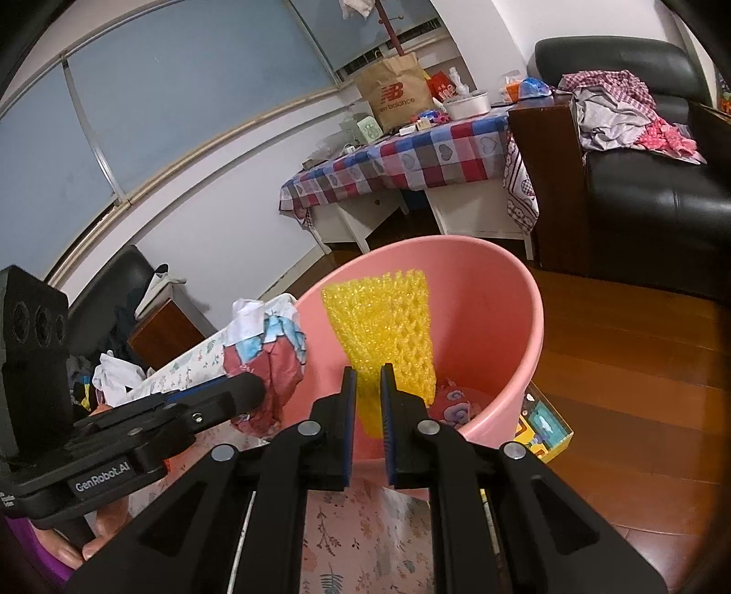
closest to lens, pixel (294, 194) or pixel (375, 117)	Pixel (375, 117).
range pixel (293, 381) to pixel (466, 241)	18 cm.
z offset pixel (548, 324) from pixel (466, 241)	44 cm.
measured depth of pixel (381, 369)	12 cm.
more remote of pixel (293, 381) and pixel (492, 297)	Pixel (492, 297).
